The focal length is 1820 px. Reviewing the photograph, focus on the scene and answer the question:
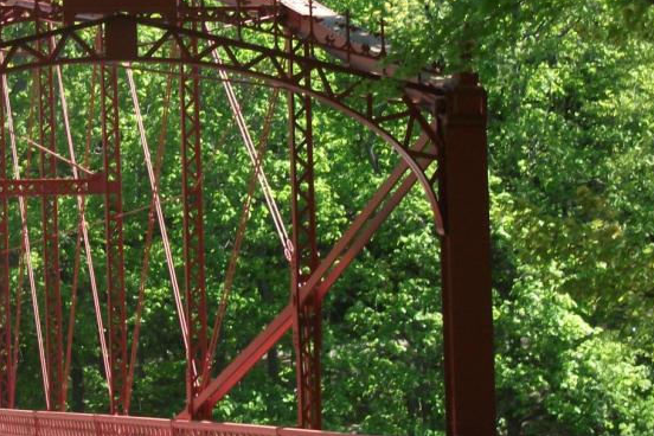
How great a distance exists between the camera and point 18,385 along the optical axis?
48973 millimetres

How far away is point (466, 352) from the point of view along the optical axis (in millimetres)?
15722

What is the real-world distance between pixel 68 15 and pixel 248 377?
80.0 feet

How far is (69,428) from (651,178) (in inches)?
606

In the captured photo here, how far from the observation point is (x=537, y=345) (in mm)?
34410

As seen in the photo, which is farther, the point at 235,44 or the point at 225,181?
the point at 225,181

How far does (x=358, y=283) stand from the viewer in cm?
4065

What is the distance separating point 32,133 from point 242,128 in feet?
52.6

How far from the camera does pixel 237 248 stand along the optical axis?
2080 centimetres

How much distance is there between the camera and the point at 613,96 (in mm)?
38384

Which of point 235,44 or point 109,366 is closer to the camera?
point 235,44

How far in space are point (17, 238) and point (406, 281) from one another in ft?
40.8

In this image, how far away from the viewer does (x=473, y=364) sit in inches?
619

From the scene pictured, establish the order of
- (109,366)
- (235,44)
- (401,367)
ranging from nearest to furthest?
(235,44) < (109,366) < (401,367)

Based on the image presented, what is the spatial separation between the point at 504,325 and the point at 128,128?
1235 centimetres

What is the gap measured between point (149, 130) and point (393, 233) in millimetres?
7260

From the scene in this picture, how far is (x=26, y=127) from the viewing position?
129 feet

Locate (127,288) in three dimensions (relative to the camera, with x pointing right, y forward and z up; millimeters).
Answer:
(-4899, 44601, -1733)

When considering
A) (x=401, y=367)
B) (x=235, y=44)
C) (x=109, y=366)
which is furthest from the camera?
(x=401, y=367)

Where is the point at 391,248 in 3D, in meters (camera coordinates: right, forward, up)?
(1.32, 37.67, -0.62)

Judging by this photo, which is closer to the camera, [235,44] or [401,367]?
[235,44]

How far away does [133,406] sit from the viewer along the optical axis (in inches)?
1731

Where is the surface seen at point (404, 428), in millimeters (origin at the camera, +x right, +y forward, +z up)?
(1477, 35029, -4020)
